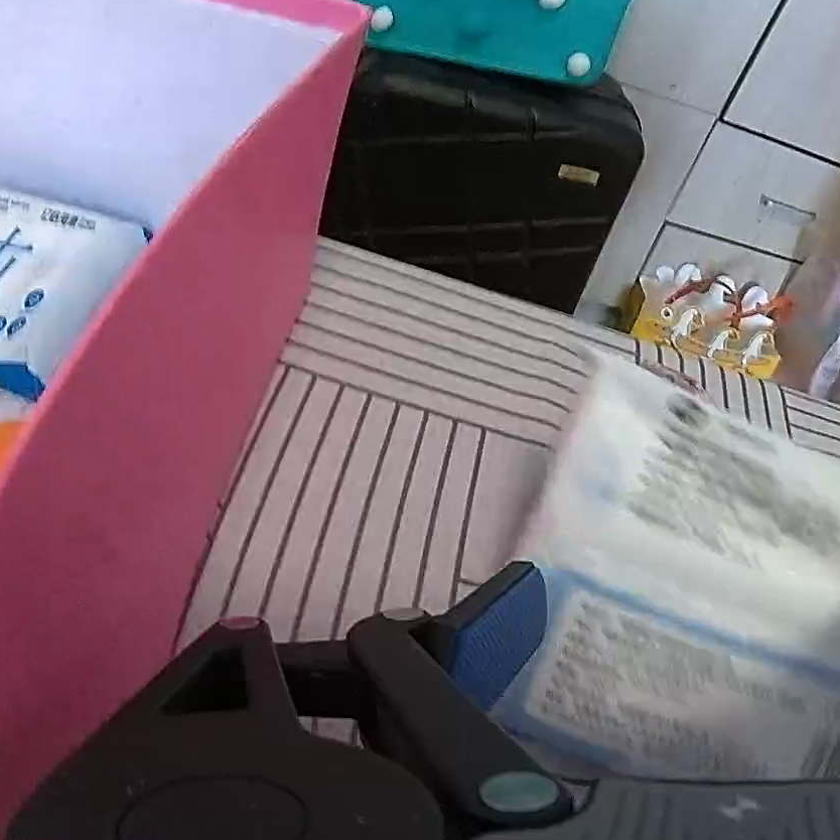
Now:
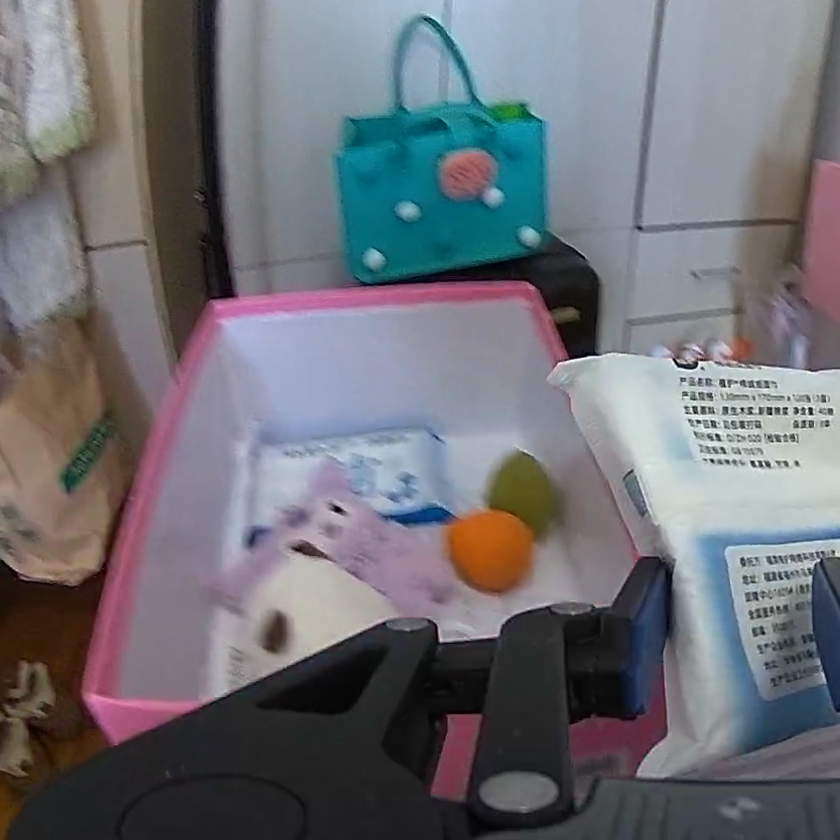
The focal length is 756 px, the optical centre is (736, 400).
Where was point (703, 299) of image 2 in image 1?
[761, 233]
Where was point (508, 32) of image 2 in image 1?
out of view
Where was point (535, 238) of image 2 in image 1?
[586, 69]
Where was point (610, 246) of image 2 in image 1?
[678, 125]
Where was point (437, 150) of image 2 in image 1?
out of view
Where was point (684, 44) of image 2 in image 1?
out of view
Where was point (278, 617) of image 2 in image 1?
out of view
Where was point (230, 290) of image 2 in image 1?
hidden
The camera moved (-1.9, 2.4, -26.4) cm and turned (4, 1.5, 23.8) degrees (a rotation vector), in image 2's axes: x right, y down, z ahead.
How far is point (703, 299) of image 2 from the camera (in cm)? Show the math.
In image 1: (761, 233)
Lens distortion: small
With the camera's turn undone = (761, 233) rotated by (-4, -1.5, -23.8) degrees = (684, 294)
Disparity in x = 684 - 703 = -19 px
Pixels from centre = 684 - 736 = -52 px
Depth = (focal length · move right - pixels from centre · move ahead) / disparity = (756 · (-1.9) - (-52) · (-26.4)) / (-19) = (-1436.4 - 1372.8) / (-19) = -2809.2 / (-19) = 147.9 cm
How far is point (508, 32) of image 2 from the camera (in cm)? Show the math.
In image 1: out of view, so can't triangulate
Estimated depth ≈ 102.0 cm
